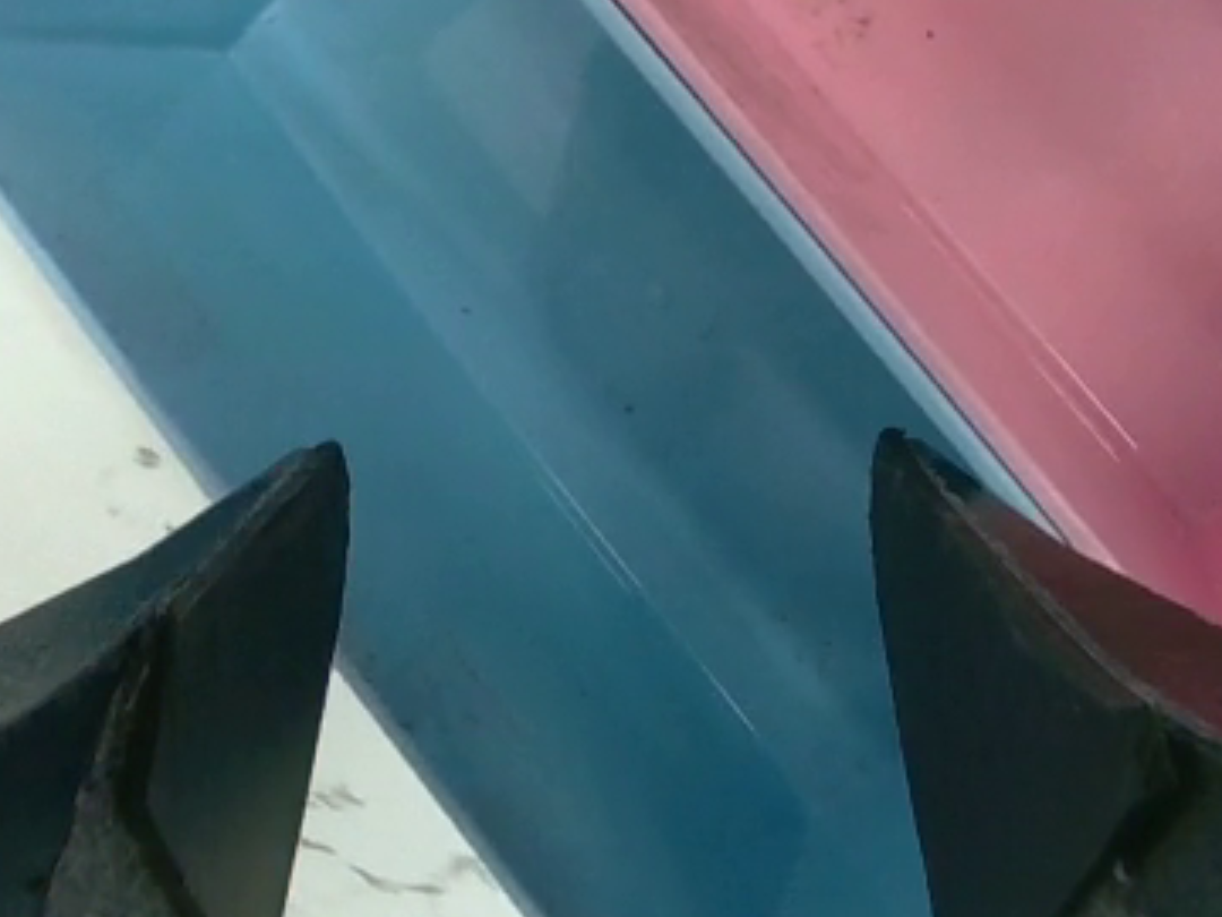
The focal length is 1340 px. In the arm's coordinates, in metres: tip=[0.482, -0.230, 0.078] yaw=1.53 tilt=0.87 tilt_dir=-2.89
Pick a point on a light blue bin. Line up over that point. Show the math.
Light blue bin: pixel (364, 181)
Spot straight below the gripper: (735, 406)
Error right in the picture ≈ -0.061 m
Error up in the picture ≈ 0.036 m
Picture right, in the arm's axes = (cos(yaw), sin(yaw)) = (cos(1.53), sin(1.53)) = (0.041, 0.999)
Picture up, in the arm's axes = (-sin(yaw), cos(yaw)) = (-0.999, 0.041)
Move = error right × picture right + error up × picture up = -0.061 × (0.041, 0.999) + 0.036 × (-0.999, 0.041) = (-0.038, -0.059) m
New position = tip + move = (0.482, -0.230) + (-0.038, -0.059) = (0.444, -0.289) m
Length of the move = √((-0.038)² + (-0.059)²) = 0.070 m
Already lined up (within 0.02 m)? 0.070 ≥ 0.02, so no
